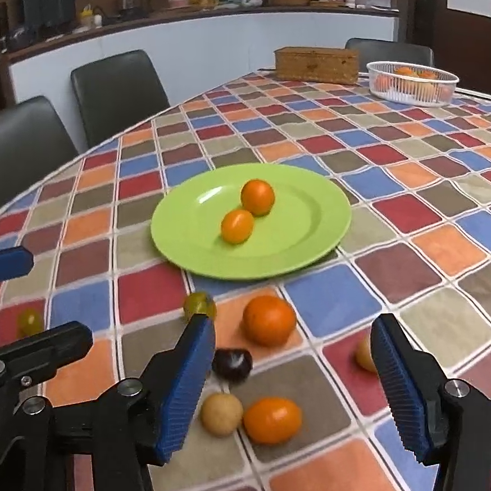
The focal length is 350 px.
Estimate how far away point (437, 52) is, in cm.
202.9
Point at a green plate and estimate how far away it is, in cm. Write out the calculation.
Pixel: (308, 221)
Edges: (151, 225), (350, 217)
Apparent span = √((350 - 151)² + (225 - 217)²) = 199 px
True span ≈ 21.7 cm
Depth = focal length · true span / apparent span = 350 · 21.7 / 199 = 38.2 cm
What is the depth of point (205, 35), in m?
1.545
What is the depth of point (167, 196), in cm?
40.2
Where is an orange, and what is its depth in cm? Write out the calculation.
Pixel: (270, 320)
Edges: (243, 312), (293, 329)
Apparent span = √((293 - 243)² + (329 - 312)²) = 53 px
True span ≈ 3.9 cm
Depth = focal length · true span / apparent span = 350 · 3.9 / 53 = 25.8 cm
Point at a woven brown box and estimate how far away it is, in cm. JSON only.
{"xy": [295, 64], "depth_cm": 98.2}
